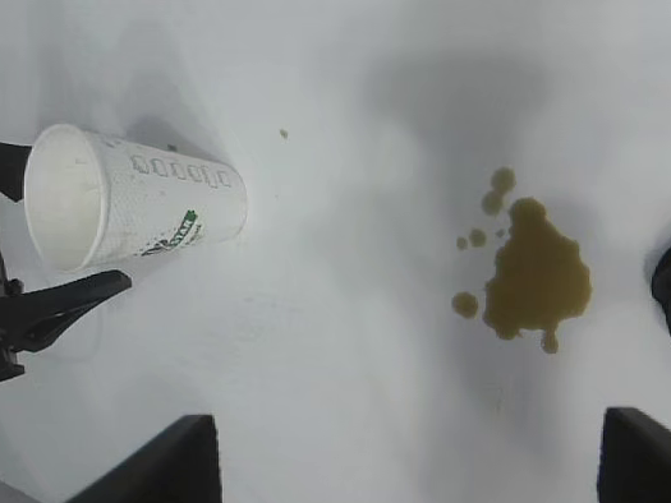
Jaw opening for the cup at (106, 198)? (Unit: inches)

The width across the cup at (106, 198) works out to 2.6 inches.

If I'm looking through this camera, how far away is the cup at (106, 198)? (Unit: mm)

From the viewpoint of this photo, the cup at (106, 198) is 316 millimetres away.

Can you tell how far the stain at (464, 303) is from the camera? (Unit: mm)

The z-distance from the camera to the stain at (464, 303) is 364 millimetres.

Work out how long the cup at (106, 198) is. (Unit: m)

The real-world length of the cup at (106, 198) comes to approximately 0.126 metres.

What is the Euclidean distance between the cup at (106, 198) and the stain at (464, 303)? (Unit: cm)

The stain at (464, 303) lies at a distance from the cup at (106, 198) of about 19.0 centimetres.

